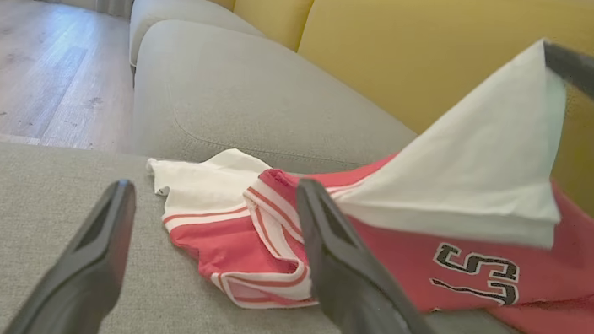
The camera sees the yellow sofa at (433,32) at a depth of 1.02 m.
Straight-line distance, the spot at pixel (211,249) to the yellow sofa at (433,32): 0.92 m.
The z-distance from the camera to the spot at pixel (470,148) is 0.26 m.
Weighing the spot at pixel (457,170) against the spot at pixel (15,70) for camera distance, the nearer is the spot at pixel (457,170).
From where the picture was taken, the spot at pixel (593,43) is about 0.74 m away.
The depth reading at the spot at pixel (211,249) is 0.26 m.
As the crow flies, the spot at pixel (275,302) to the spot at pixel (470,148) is 0.15 m.
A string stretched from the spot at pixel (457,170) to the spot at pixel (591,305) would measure 0.17 m.
